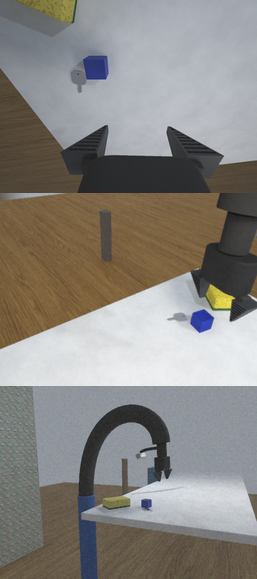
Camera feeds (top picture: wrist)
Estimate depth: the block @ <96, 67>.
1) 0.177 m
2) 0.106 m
1)
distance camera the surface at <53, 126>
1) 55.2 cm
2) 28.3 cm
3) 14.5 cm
2)
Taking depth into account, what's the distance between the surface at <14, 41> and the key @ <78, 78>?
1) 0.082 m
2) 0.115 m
2)
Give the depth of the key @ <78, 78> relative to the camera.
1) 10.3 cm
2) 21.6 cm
2)
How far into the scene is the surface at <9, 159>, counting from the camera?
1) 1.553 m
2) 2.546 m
1)
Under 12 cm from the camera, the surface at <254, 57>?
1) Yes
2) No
2)
